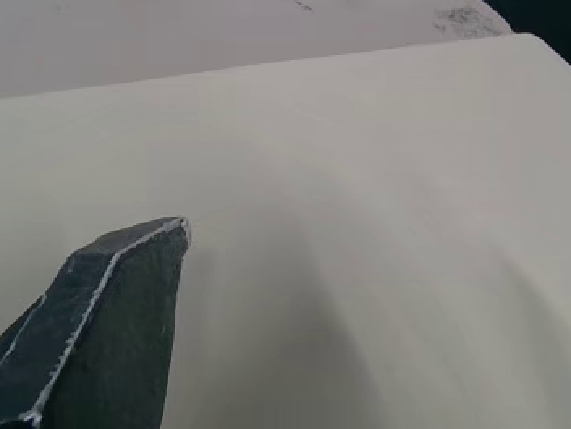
range to the point at (275, 334)	12.1 cm
sensor-to-point at (34, 240) distance	12.5 cm
sensor-to-point at (125, 305) distance	7.7 cm
farther one between the point at (337, 216) and the point at (314, 415)	The point at (337, 216)
the point at (262, 183) vs the point at (55, 395) nearer	The point at (55, 395)
